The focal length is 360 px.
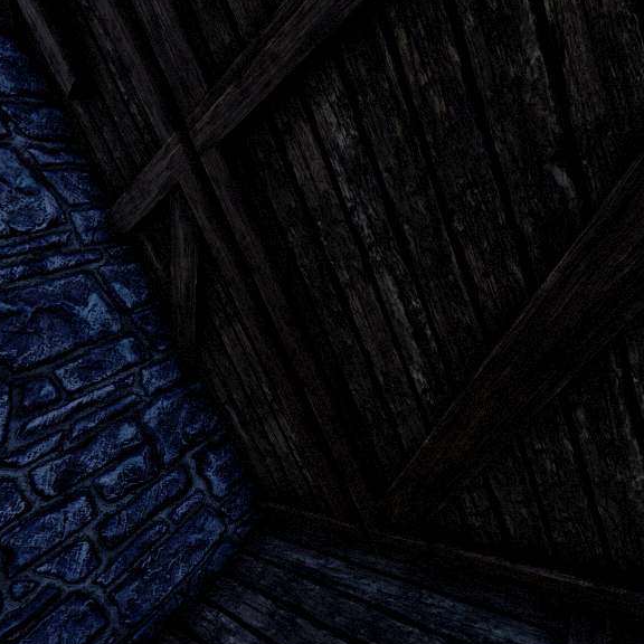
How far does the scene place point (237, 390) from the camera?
3.02 metres

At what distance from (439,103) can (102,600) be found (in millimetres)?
3652

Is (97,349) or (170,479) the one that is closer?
(97,349)

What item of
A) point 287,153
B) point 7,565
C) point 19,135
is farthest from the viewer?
point 19,135

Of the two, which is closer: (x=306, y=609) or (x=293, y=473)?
(x=306, y=609)

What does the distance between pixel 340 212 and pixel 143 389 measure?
89.6 inches

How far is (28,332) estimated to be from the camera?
8.37ft

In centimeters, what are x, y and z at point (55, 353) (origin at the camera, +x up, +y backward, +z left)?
(-23, -263, 192)

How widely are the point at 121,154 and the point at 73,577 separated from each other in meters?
3.00

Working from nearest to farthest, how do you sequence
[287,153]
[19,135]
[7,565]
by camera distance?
[287,153], [7,565], [19,135]

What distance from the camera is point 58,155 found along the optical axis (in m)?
2.91

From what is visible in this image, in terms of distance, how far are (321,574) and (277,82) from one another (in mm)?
3154

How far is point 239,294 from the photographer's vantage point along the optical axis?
7.76 ft

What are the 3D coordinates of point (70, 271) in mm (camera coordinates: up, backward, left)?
(385, -2808, 1917)

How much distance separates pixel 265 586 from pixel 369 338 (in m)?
2.25

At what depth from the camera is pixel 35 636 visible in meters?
2.26

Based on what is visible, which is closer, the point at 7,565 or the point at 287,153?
the point at 287,153

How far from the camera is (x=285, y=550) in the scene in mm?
3034

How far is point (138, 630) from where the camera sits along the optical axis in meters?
2.64

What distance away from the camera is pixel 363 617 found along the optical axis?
2201mm

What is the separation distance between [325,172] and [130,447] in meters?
2.56

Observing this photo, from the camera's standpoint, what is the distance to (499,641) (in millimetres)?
1792

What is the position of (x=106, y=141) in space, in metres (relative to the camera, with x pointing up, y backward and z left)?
(1.34, -2.75, 1.60)
